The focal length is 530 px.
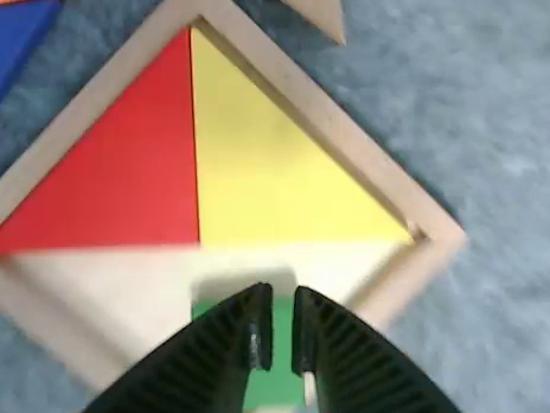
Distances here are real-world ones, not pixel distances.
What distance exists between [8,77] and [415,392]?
0.486ft

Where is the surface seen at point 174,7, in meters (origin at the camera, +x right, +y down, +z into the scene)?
(-0.031, -0.061, 0.166)

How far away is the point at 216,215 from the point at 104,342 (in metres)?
0.058

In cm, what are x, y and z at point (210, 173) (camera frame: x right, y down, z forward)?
(-2.0, -1.0, 17.1)

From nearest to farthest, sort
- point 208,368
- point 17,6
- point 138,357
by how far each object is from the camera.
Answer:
point 208,368
point 17,6
point 138,357

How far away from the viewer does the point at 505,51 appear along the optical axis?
0.171m

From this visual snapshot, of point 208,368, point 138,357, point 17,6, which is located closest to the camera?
point 208,368

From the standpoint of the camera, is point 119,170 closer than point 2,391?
Yes

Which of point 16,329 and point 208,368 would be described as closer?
point 208,368

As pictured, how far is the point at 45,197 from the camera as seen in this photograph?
172 mm

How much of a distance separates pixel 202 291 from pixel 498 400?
0.113m

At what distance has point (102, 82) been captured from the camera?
16.9 cm

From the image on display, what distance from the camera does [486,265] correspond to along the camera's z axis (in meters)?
0.182

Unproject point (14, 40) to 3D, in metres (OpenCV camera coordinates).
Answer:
(-0.077, -0.049, 0.164)

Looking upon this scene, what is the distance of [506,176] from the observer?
17.7 centimetres

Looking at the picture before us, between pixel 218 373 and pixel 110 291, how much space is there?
0.094 meters

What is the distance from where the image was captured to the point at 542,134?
0.573 feet

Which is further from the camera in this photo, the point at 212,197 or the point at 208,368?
the point at 212,197

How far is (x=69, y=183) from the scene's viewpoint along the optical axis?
0.171 meters

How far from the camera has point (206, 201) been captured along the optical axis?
0.564 feet

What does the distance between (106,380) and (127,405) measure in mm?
105

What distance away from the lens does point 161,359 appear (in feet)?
0.325

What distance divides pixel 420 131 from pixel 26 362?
0.506 ft
